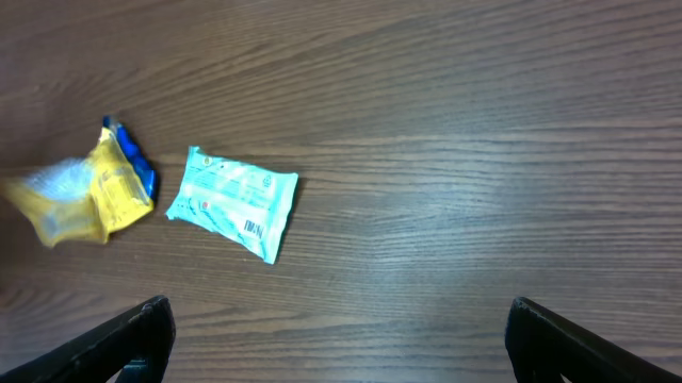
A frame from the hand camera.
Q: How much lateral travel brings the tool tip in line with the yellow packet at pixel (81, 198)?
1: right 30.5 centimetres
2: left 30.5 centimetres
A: 2
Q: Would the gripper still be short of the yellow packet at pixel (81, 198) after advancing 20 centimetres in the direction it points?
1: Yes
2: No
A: 1
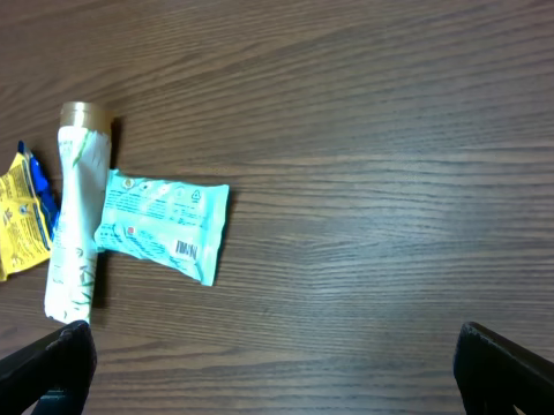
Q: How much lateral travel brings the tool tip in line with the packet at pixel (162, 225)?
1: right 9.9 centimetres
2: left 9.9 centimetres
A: 2
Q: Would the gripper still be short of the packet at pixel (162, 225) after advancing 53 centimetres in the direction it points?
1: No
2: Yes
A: 1
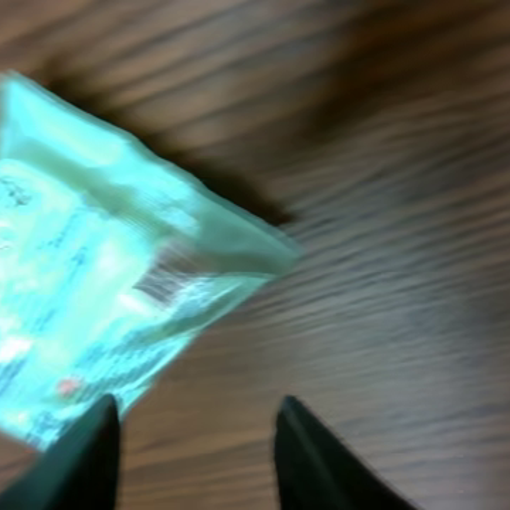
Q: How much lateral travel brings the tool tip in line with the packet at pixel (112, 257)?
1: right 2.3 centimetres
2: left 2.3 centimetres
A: 2
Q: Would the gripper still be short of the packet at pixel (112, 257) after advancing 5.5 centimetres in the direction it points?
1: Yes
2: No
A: 2
